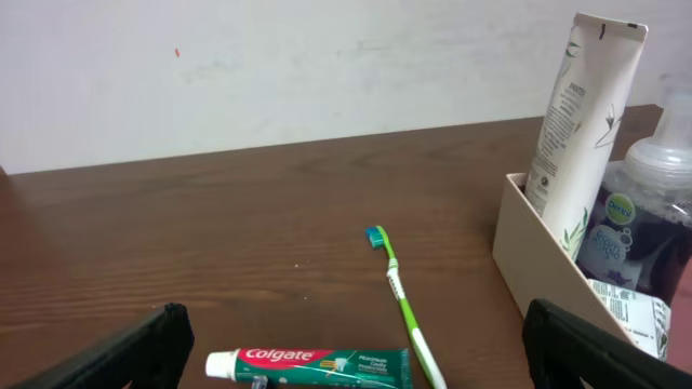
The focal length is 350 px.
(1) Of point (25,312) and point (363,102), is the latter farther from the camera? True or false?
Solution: True
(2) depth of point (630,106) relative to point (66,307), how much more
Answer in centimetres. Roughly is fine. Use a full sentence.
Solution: Compared with point (66,307), point (630,106) is farther from the lens by 30 centimeters.
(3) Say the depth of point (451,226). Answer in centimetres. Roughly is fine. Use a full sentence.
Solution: From the lens, point (451,226) is about 39 centimeters away.
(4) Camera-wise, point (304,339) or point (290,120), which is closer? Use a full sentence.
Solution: Between point (304,339) and point (290,120), the one that comes first in depth is point (304,339).
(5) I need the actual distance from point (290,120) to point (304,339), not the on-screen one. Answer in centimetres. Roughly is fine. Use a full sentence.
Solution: A string stretched from point (290,120) to point (304,339) would measure 40 centimeters.
